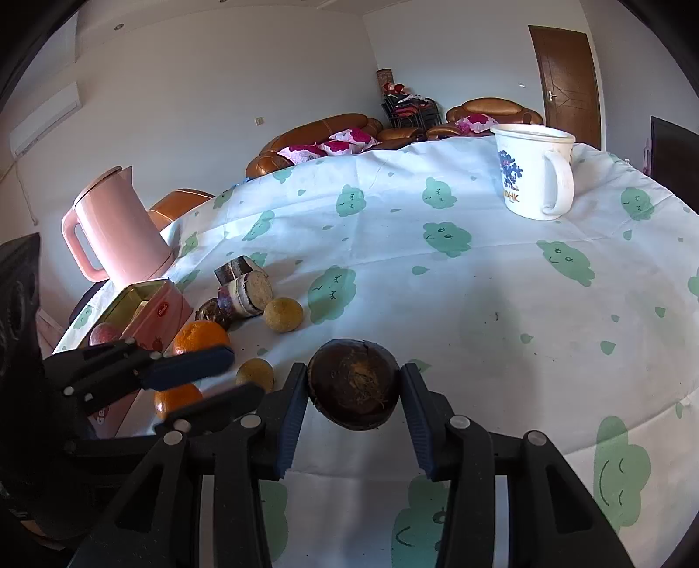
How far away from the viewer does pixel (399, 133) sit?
289 cm.
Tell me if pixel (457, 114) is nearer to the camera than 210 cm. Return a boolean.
False
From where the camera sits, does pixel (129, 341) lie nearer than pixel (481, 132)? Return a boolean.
True
